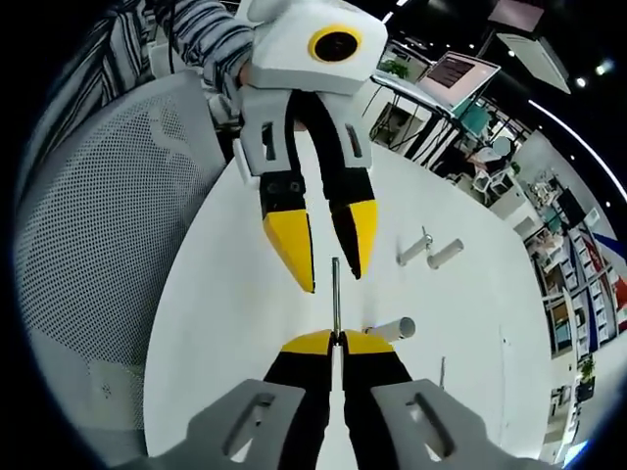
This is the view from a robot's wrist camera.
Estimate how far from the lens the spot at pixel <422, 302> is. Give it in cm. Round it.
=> 26 cm.
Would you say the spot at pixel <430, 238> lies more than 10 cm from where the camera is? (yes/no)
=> Yes.
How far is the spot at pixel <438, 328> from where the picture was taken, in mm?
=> 248 mm.
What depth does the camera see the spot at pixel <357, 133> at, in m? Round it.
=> 0.13 m.
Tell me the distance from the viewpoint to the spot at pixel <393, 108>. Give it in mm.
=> 1886 mm.
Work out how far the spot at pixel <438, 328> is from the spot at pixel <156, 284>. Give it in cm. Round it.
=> 37 cm.
